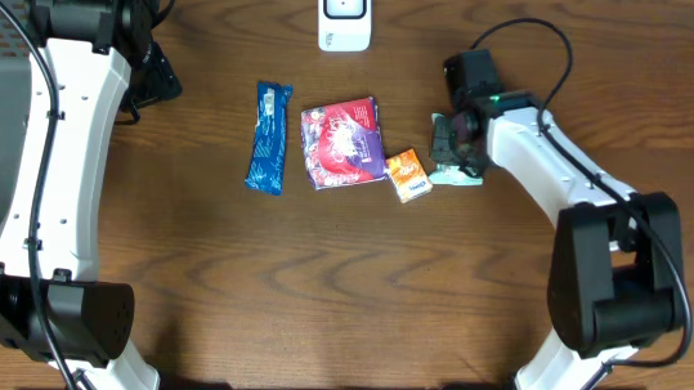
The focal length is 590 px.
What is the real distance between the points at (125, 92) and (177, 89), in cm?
9.0
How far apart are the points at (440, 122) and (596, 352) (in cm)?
41.3
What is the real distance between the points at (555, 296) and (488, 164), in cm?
34.0
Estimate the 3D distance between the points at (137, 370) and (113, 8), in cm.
38.4
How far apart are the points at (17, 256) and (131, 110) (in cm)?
26.0
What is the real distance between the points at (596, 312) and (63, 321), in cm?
41.2
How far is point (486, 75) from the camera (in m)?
0.721
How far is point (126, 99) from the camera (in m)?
0.614
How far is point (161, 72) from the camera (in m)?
0.644
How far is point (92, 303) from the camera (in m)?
0.426
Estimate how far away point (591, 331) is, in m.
0.477
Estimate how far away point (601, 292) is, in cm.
47.4
